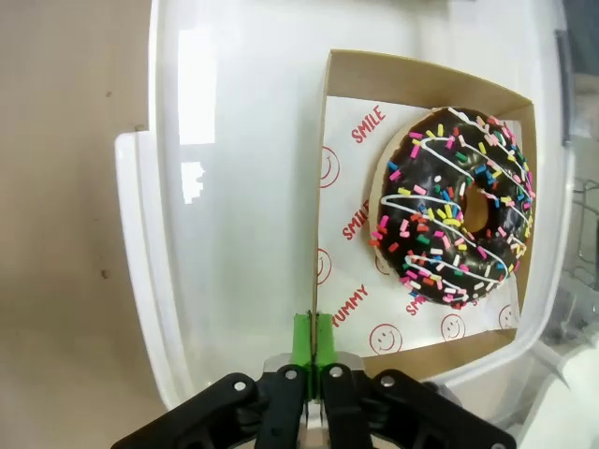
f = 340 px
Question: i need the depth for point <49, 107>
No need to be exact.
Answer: about 14 cm

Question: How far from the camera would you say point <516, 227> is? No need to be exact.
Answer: about 14 cm

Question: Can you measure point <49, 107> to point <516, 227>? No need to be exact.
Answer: about 24 cm

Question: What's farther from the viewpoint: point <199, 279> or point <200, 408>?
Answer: point <199, 279>

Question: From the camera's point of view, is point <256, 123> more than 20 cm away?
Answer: no

